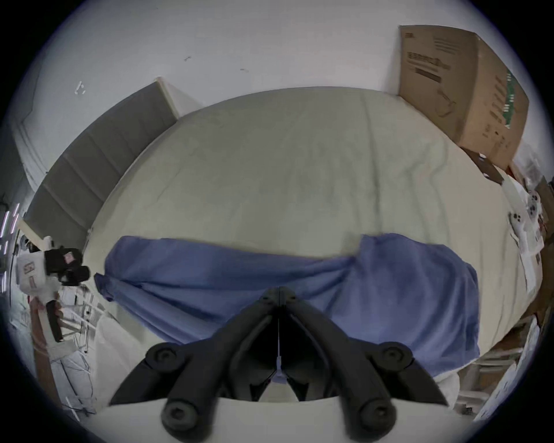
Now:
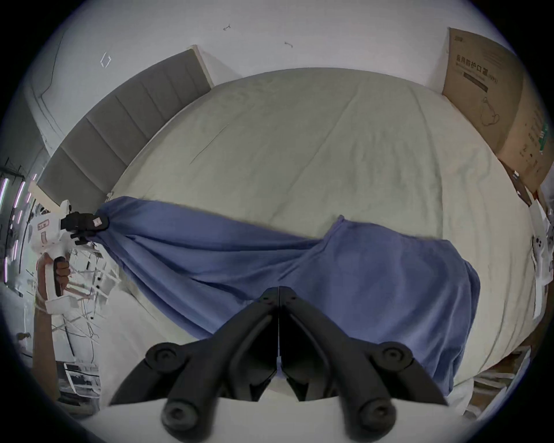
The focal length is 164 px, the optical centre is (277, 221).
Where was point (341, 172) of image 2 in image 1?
[276, 195]
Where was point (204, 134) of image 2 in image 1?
[167, 170]
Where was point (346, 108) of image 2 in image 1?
[291, 130]
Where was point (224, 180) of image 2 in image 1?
[182, 215]
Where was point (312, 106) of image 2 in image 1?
[259, 132]
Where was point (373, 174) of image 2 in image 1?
[306, 192]
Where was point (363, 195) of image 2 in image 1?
[294, 214]
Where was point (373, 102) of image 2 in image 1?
[319, 117]
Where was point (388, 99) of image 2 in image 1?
[336, 111]
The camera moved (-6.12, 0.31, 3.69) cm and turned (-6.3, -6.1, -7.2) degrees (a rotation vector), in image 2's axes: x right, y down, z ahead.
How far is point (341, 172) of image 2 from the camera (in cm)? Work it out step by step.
In image 1: (276, 195)
Lens distortion: too large to triangulate
Estimated depth ~ 22.5 cm
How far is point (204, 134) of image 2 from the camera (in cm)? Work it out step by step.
In image 1: (167, 170)
Lens distortion: too large to triangulate
Estimated depth ~ 39.1 cm
